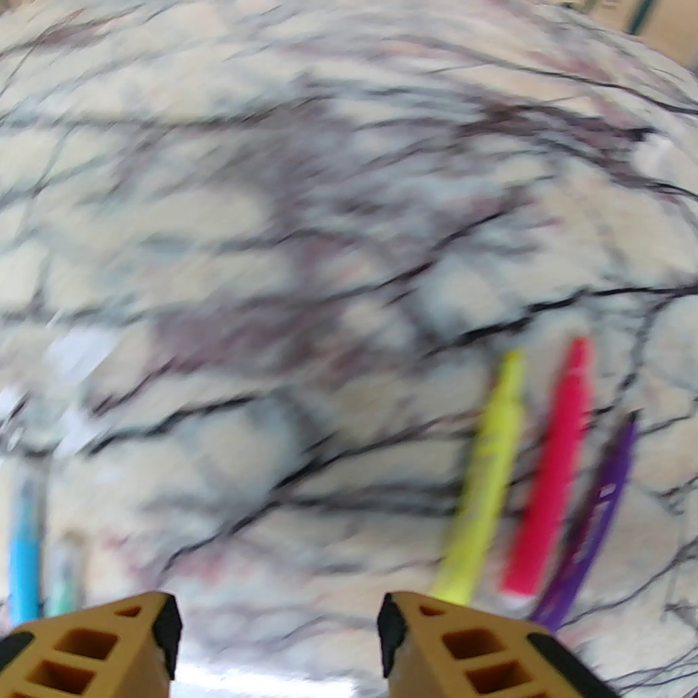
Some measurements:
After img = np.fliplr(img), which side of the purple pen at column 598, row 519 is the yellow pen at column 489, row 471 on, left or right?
Right
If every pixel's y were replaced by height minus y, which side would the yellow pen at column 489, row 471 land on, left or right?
Right
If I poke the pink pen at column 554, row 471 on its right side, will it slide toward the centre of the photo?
Yes
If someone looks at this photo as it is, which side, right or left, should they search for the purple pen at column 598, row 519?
Right
